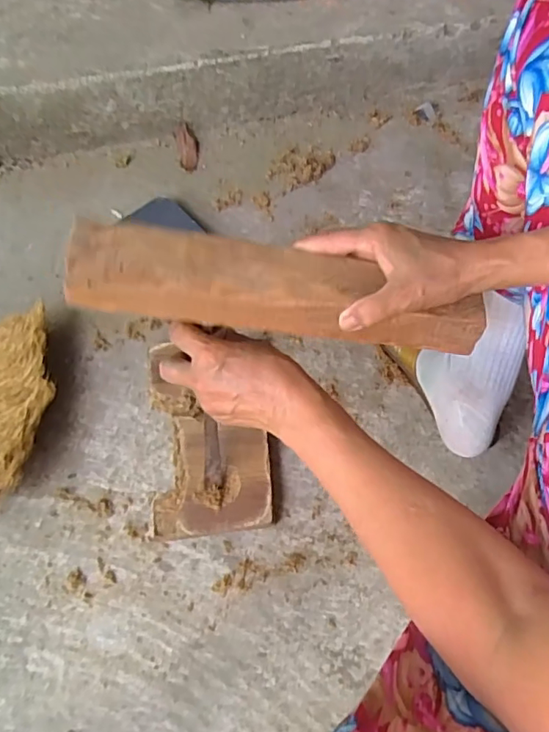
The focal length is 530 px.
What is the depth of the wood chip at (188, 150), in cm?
73.2
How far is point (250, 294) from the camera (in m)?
0.386
